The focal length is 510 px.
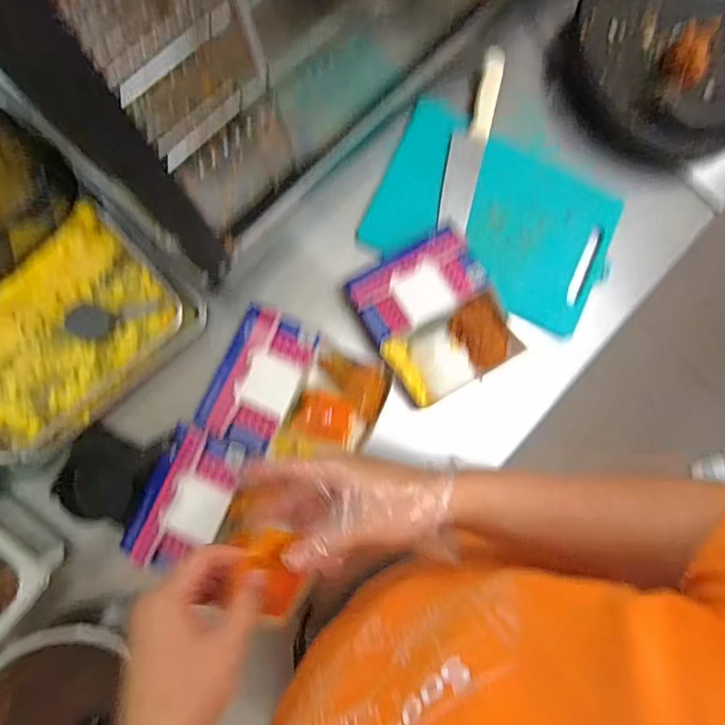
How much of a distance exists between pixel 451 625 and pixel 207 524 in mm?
401

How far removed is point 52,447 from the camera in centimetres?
66.2

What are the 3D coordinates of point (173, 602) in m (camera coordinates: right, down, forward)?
(-0.135, 0.172, 0.366)

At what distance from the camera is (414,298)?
687mm

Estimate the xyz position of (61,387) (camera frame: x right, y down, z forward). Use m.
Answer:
(-0.390, 0.033, 0.662)

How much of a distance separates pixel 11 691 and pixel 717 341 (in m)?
2.08

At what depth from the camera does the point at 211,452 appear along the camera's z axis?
0.64m

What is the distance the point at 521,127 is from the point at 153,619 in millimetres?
787

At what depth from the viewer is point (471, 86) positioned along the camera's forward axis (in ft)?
2.54

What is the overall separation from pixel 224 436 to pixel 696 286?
6.183ft

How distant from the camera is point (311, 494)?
0.43 metres

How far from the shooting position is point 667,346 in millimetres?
1916

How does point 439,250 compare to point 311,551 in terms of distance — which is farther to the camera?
point 439,250

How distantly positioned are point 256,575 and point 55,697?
42.5cm

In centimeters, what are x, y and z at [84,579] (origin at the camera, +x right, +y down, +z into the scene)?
(-40.6, 31.7, 74.5)

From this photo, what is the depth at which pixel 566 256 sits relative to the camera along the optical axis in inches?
30.07

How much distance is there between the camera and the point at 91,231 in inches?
26.09

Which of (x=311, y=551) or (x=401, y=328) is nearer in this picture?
(x=311, y=551)

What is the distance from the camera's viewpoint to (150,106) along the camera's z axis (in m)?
0.60

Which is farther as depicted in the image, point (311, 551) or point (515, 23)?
point (515, 23)

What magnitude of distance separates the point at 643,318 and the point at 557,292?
145.6 centimetres

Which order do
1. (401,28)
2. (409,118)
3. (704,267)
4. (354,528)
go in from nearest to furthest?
(354,528) < (401,28) < (409,118) < (704,267)

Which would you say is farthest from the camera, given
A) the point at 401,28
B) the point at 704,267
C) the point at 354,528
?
the point at 704,267
